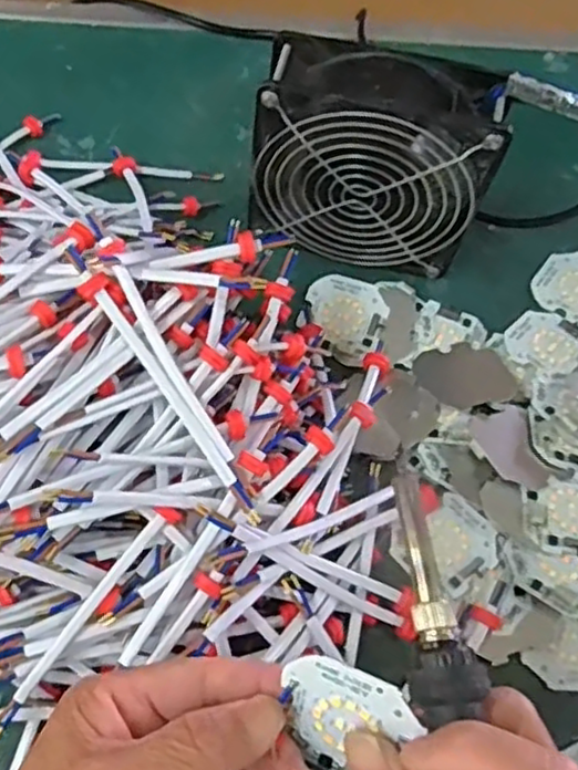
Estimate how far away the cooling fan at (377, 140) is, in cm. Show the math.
Opposite edges: (254, 107), (502, 164)
Real size ≈ 13.7 cm
Apparent size = √((502 − 254)² + (164 − 107)²) = 254 px
Focal length ≈ 740 px
Depth = focal length × real size ÷ apparent size = 740 × 13.7 ÷ 254 = 39.9 cm
